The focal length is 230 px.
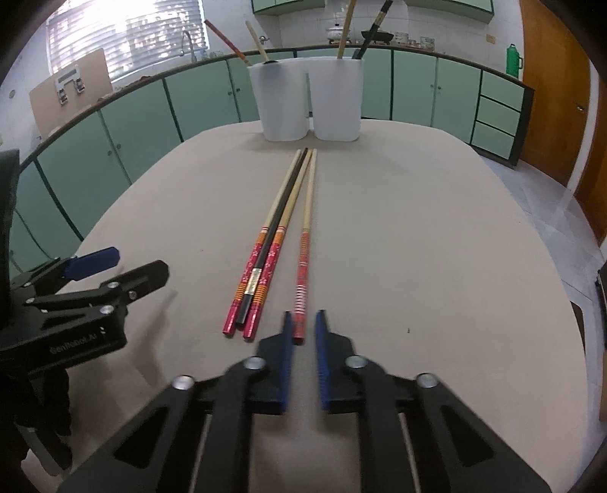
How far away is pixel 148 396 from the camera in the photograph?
0.325ft

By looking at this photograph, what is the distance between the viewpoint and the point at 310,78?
8.90 inches

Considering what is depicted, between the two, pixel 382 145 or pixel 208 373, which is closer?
pixel 208 373

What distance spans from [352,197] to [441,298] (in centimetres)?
11.8

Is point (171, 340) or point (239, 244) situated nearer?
point (171, 340)

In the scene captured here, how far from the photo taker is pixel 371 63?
1368mm

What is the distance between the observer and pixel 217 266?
0.535 ft

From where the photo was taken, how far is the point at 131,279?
111mm

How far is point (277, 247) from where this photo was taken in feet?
0.539

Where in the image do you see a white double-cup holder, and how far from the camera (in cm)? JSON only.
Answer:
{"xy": [284, 101], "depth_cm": 25.6}

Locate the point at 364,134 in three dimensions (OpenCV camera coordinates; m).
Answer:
(0.093, -0.187, 0.310)

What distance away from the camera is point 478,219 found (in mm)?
170

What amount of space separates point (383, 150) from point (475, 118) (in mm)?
1837

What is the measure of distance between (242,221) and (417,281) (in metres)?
0.147

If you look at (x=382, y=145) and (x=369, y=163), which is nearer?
(x=369, y=163)

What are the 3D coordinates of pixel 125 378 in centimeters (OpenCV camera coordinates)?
(-11.9, 8.0, 10.5)

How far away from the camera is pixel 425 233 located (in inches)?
6.48

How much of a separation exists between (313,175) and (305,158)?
0.140 feet
